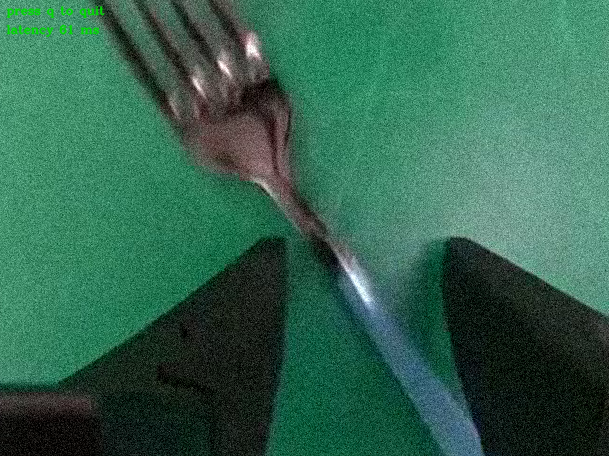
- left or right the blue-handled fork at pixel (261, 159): Left.
